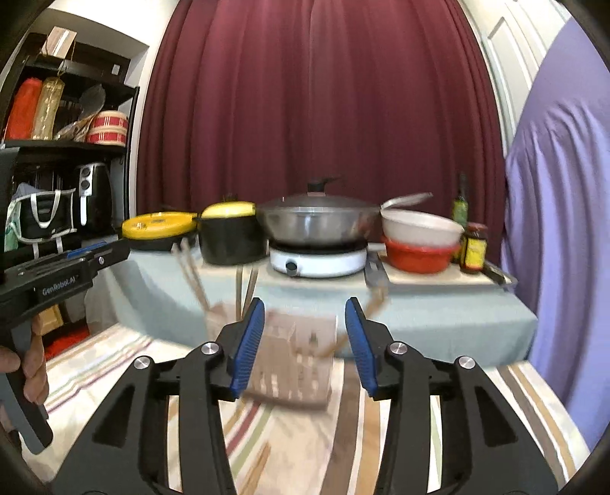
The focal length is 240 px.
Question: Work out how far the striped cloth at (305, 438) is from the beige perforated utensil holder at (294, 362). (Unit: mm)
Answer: 116 millimeters

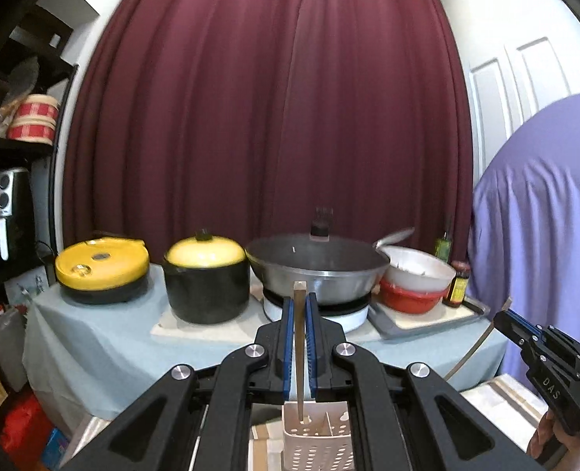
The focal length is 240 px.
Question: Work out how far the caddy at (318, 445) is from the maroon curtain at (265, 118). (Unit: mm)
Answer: 917 millimeters

